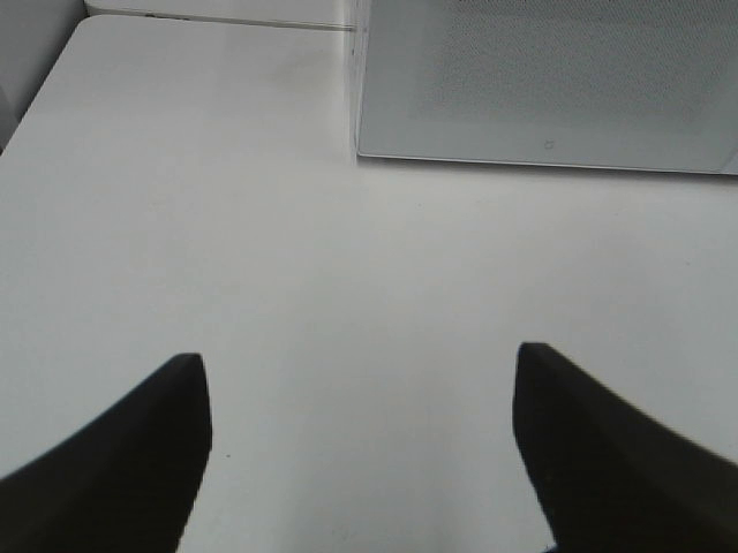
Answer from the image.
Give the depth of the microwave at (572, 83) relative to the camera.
18.9 inches
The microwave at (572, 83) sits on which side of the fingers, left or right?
right
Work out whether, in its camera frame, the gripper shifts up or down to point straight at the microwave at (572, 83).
up
